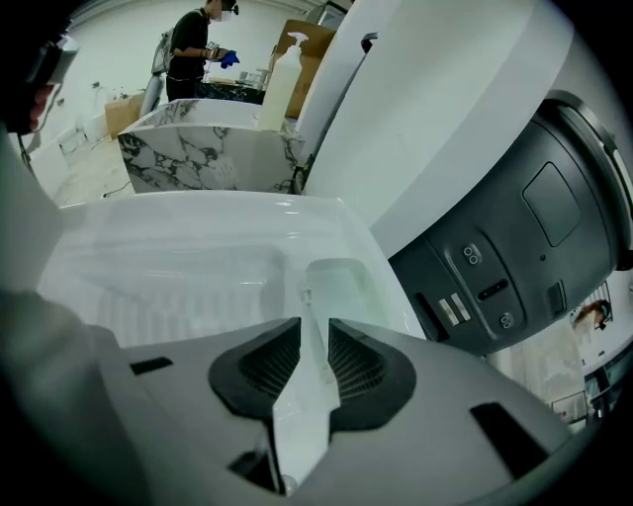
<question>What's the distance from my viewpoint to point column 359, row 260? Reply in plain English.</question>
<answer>17.0 cm, roughly.</answer>
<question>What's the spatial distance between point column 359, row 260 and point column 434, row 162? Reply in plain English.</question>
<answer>Close to 14.0 cm.</answer>
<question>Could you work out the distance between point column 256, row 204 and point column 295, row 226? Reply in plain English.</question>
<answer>approx 5.2 cm</answer>
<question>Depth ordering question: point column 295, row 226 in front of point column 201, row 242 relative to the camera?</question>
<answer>no</answer>
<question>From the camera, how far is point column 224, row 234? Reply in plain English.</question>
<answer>I'd say 13.4 cm.</answer>
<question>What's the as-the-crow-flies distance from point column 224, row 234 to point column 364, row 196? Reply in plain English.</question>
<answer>My estimate is 18.5 cm.</answer>
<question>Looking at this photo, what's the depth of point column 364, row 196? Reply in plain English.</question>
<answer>It's 20.2 cm away.</answer>
